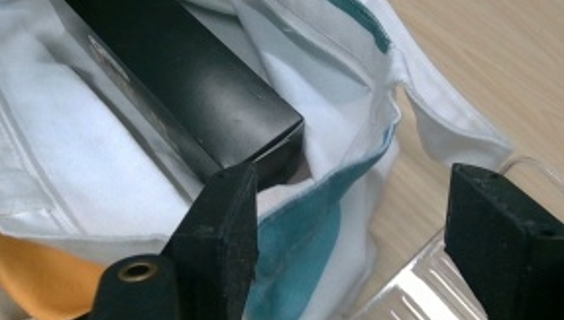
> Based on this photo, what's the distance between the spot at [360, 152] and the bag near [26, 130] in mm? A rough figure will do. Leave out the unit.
179
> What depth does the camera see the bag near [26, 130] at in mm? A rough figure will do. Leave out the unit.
239
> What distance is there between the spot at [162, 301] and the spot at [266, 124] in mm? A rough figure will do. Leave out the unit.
152
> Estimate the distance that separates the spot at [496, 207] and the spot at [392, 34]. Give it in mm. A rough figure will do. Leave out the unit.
264
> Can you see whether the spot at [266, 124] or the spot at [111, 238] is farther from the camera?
spot at [266, 124]
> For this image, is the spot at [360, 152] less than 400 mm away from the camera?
Yep.
